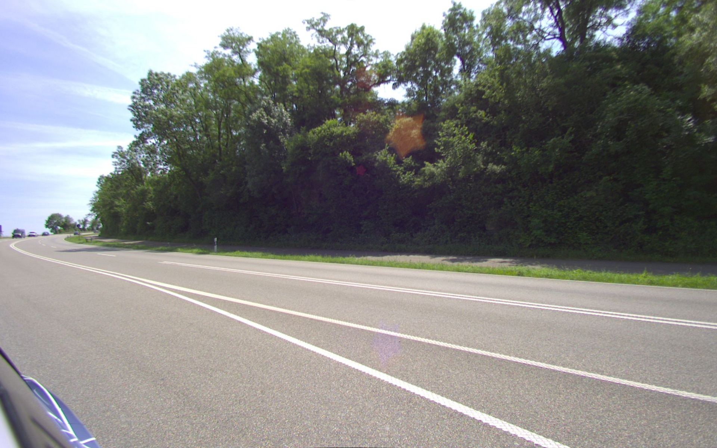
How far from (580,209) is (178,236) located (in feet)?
146

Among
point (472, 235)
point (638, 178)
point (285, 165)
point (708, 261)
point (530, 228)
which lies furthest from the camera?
point (285, 165)

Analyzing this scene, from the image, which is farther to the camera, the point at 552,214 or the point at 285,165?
the point at 285,165

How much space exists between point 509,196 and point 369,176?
962 cm

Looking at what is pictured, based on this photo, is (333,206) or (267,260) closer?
(267,260)

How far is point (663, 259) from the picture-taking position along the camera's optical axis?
14.4m

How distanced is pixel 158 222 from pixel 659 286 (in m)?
54.6

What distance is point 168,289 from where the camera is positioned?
946 centimetres

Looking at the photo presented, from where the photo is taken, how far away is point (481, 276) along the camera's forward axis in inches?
423

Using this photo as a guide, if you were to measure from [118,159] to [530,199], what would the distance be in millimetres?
62012

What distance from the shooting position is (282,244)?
30.2 m

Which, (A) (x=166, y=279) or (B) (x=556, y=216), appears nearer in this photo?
(A) (x=166, y=279)

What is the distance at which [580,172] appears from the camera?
1734cm

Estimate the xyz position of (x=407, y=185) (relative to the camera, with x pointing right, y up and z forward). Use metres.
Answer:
(3.34, 2.22, 22.98)

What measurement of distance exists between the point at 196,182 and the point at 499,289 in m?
40.8

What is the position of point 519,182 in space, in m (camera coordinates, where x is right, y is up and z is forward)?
(8.51, 2.00, 19.06)

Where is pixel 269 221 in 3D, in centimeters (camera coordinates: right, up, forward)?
(-754, 11, 3360)

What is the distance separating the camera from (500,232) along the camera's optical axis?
63.2ft

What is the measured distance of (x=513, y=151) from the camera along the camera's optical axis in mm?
18768

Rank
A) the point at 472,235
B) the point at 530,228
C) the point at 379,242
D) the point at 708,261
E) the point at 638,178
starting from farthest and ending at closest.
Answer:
the point at 379,242
the point at 472,235
the point at 530,228
the point at 638,178
the point at 708,261

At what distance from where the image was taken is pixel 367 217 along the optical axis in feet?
87.6

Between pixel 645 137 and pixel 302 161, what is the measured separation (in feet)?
65.9

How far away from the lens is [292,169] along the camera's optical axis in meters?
26.2
